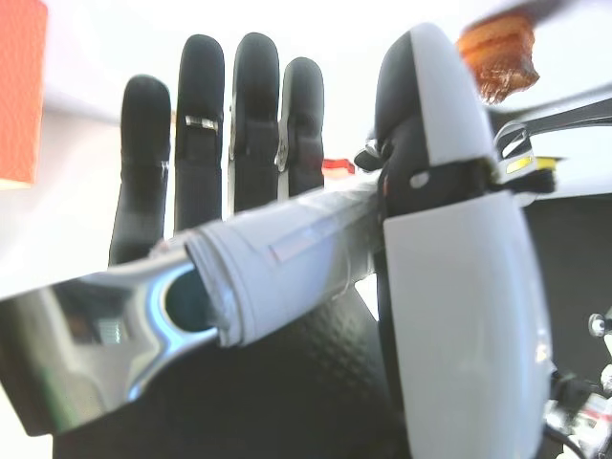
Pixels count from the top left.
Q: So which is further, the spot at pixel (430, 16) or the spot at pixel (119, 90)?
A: the spot at pixel (119, 90)
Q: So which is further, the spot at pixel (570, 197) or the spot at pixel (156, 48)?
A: the spot at pixel (570, 197)
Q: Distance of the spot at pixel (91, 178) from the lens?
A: about 317 millimetres
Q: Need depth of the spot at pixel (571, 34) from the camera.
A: about 160 millimetres
